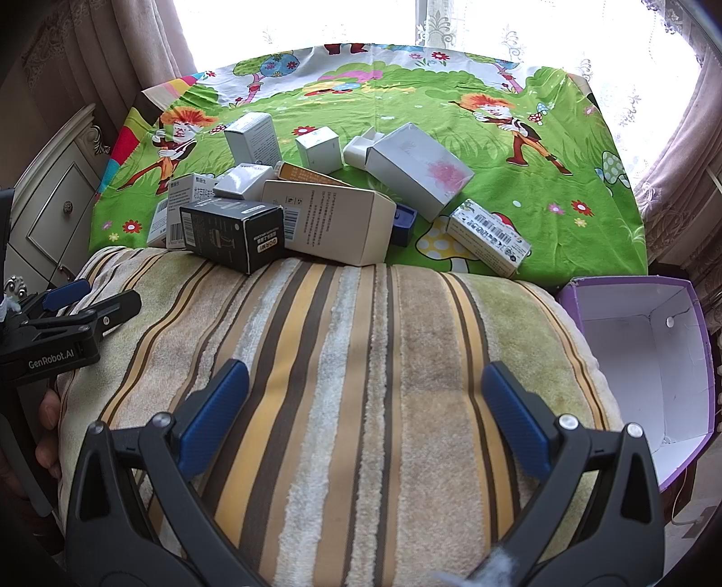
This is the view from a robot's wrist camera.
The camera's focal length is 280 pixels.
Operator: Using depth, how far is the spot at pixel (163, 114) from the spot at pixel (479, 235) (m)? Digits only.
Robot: 0.605
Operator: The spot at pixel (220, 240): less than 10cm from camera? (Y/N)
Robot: N.
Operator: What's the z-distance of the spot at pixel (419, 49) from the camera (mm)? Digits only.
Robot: 503
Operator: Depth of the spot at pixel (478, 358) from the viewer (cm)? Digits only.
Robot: 11.3
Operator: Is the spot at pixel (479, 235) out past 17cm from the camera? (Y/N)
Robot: Y.
